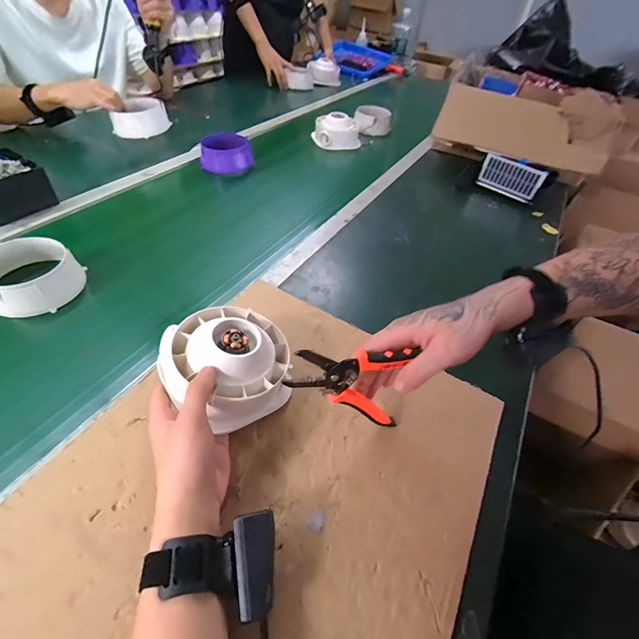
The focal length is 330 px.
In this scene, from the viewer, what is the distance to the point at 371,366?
0.318m

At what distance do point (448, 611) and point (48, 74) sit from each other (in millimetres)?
1363

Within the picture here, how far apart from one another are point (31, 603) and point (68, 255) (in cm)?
42.8

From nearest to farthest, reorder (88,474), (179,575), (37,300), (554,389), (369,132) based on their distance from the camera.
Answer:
(179,575) → (88,474) → (37,300) → (554,389) → (369,132)

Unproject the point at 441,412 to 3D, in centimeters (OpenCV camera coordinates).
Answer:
(15.2, 11.6, 41.4)

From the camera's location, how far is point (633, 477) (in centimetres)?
78.8

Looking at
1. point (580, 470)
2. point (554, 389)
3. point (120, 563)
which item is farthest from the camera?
point (580, 470)

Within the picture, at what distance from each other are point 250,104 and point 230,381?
4.607 ft

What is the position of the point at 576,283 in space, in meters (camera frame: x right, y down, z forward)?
(0.254, -0.036, 0.329)

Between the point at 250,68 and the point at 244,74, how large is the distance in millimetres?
40

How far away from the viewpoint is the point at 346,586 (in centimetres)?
29.5

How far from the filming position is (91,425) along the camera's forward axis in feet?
1.196

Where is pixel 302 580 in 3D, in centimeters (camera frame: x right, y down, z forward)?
(-1.5, 23.1, 29.6)

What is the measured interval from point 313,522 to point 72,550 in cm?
21.1

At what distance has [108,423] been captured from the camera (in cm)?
36.7

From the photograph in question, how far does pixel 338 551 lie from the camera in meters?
0.311

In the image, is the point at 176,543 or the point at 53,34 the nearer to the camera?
the point at 176,543

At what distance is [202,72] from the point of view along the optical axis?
183.5 centimetres

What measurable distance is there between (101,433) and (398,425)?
1.084 feet

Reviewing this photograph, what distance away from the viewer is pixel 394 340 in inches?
12.77

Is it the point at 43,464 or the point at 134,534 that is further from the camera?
the point at 43,464

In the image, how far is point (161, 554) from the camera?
24.6 cm

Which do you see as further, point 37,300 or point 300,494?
point 37,300
